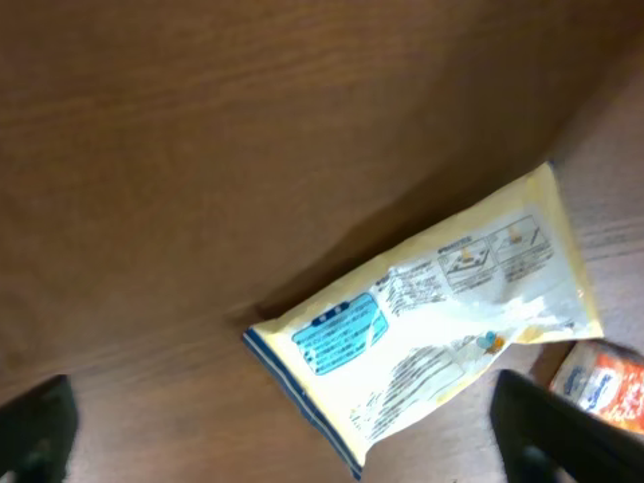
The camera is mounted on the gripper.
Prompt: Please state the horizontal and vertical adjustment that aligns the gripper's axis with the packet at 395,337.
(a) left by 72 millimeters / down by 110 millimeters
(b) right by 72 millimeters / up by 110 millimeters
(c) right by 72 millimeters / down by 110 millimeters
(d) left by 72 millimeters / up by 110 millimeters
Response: c

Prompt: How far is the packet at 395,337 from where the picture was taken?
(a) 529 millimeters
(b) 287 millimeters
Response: b

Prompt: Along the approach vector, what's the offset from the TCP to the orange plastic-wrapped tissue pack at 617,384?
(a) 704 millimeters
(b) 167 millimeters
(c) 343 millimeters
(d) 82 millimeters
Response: b

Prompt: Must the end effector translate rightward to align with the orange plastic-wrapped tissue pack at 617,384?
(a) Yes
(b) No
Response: a

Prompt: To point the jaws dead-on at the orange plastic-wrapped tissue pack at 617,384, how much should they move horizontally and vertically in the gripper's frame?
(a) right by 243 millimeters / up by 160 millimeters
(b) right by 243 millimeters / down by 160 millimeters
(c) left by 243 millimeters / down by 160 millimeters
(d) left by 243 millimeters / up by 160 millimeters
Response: b

